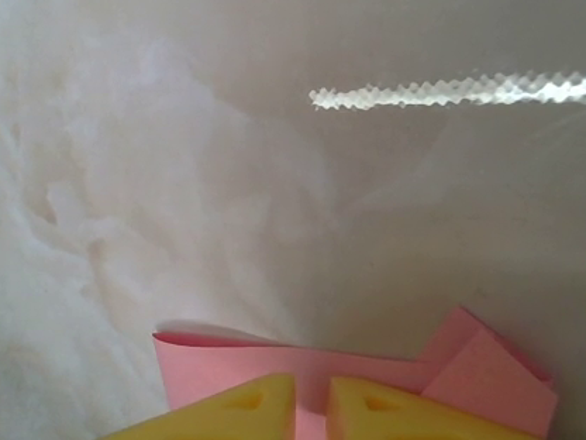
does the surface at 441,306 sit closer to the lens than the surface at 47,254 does Yes.
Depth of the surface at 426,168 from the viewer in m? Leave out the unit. 0.071
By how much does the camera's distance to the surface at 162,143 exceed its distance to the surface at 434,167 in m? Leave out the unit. 0.029
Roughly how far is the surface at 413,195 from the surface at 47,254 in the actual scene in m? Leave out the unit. 0.100
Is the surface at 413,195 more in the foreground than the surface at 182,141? Yes.
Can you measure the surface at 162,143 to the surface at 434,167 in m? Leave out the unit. 0.051
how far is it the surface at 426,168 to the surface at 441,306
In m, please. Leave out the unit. 0.019
